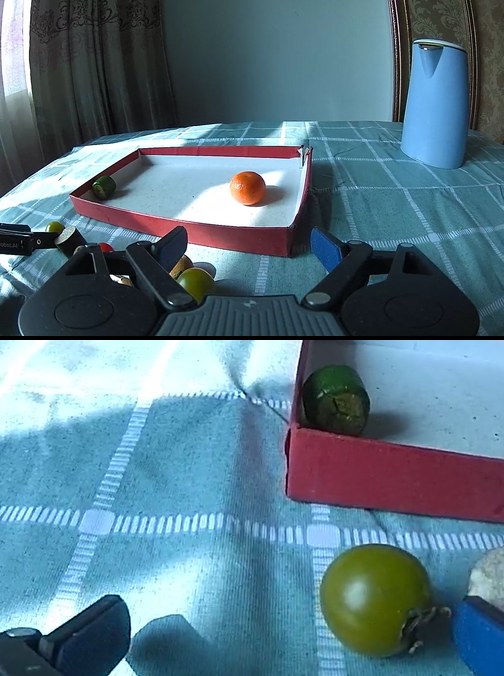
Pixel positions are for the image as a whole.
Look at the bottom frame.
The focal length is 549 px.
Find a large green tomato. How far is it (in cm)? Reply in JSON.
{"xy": [373, 610], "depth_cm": 15.1}
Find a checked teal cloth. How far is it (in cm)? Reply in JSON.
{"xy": [31, 445], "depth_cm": 24.2}
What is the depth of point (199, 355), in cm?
33.2
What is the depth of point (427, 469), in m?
0.206
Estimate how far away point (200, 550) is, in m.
0.193
